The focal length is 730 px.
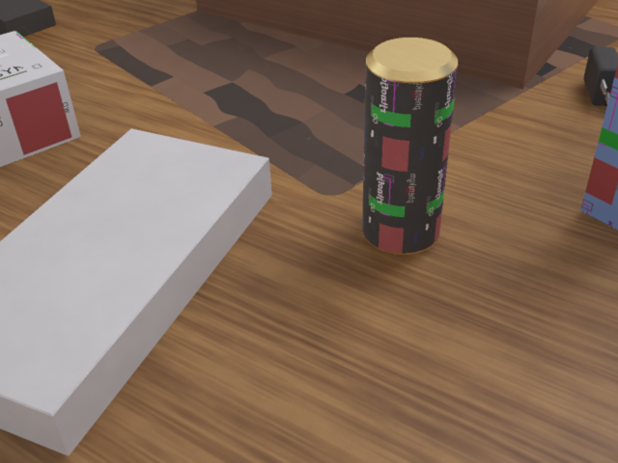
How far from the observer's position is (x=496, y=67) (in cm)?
66.3

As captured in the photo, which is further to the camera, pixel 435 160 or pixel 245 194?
pixel 245 194

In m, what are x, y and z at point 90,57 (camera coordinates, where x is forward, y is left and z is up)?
(0.741, 0.222, 0.177)

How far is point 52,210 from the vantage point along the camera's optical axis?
0.482 meters

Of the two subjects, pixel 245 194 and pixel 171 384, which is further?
pixel 245 194

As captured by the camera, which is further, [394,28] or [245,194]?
[394,28]

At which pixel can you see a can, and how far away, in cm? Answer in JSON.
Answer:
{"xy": [407, 143], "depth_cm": 42.9}

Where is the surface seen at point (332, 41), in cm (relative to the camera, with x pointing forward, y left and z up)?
(74.7, -2.4, 19.4)

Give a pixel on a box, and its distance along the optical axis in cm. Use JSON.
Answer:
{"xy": [82, 288], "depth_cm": 42.2}

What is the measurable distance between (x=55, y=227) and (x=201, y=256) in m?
0.097

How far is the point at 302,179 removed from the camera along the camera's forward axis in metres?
0.560

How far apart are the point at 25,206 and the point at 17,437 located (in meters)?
0.212

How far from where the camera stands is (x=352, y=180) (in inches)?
21.93

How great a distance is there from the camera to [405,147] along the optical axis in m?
0.431

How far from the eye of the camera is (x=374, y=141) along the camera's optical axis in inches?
17.35

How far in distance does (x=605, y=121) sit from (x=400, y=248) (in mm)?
155

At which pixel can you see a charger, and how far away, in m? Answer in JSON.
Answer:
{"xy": [601, 73], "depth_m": 0.615}

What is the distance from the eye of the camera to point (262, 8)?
774 mm

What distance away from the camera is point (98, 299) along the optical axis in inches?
16.31

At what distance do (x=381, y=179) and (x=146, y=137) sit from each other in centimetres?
19.8
